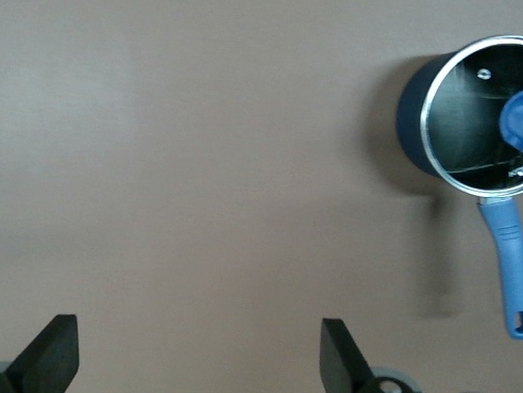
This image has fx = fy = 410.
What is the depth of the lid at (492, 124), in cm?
44.4
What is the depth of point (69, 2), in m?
0.507
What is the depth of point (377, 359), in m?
0.580
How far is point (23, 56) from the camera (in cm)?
51.8
